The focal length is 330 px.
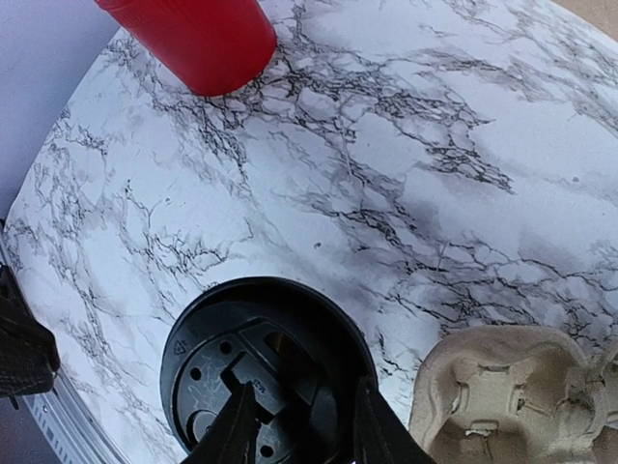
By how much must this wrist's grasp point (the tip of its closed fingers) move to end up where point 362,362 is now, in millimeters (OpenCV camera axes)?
(19, -7, 11)

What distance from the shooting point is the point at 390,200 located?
224 millimetres

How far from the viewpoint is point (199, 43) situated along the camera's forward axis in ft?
0.74

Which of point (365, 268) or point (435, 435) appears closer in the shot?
point (435, 435)

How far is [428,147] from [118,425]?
0.37m

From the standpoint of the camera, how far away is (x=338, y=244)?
9.00 inches

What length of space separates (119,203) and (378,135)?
0.25 meters

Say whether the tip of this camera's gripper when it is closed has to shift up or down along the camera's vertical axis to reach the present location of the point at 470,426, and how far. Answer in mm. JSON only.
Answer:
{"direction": "down", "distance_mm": 75}

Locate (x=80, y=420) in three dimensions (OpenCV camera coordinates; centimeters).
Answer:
(-24.3, 21.1, 26.9)

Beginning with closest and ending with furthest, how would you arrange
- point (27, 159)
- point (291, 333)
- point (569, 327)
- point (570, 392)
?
point (291, 333)
point (570, 392)
point (569, 327)
point (27, 159)

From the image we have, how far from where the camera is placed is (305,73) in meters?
0.27

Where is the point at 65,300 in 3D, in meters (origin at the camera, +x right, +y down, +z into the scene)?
(-0.266, 0.080, 0.306)

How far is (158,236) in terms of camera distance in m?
0.28

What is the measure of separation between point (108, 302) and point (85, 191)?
0.14 metres

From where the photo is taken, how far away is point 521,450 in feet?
0.47

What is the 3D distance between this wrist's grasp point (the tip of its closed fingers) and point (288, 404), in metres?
0.009

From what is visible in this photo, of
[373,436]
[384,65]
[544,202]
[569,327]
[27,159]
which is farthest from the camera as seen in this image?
[27,159]

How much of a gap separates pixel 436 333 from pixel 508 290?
0.06m

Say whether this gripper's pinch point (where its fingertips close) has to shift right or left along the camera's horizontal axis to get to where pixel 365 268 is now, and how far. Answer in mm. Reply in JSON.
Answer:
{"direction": "right", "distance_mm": 42}

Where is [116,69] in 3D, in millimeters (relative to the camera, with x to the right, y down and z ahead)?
(-250, -216, 367)

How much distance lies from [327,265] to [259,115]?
140mm

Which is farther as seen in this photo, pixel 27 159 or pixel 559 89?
pixel 27 159

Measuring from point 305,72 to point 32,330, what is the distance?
10.77 inches

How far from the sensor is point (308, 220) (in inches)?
9.40

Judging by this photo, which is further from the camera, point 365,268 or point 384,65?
point 384,65

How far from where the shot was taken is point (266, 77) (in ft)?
0.92

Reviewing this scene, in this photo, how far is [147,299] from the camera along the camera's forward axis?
268 millimetres
